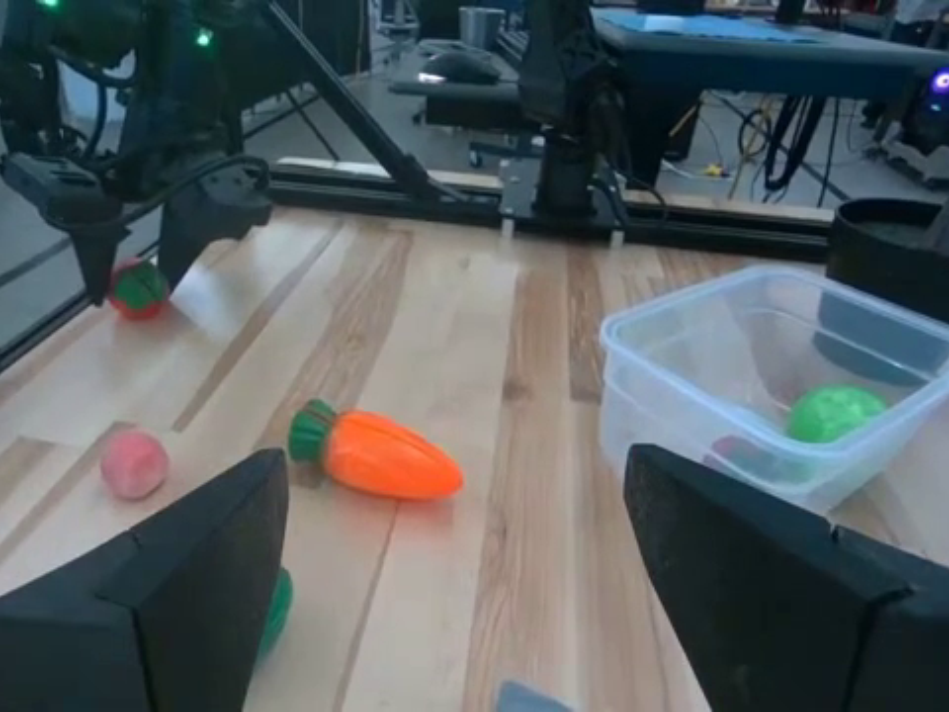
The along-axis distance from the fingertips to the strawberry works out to 35.4cm.
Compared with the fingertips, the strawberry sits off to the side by 19.6cm to the left.
